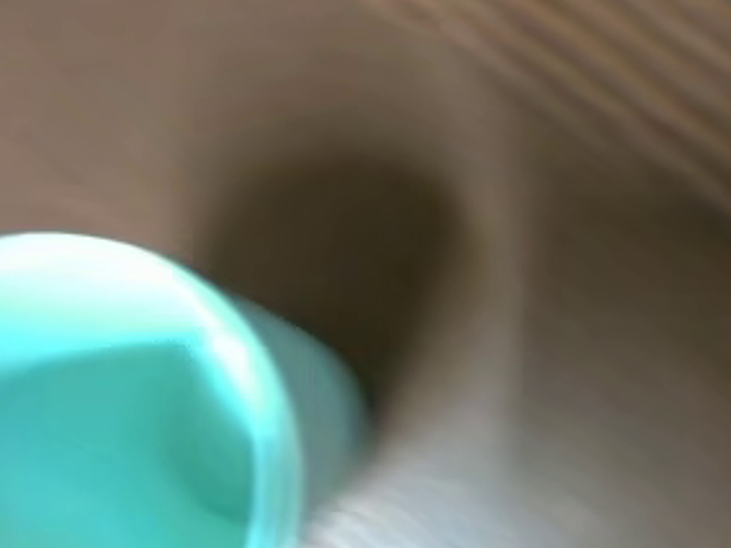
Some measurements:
**What's the front-to-back distance from the point at (333, 454) to the point at (305, 119), relative to the camera (cm)?**
3.2 centimetres

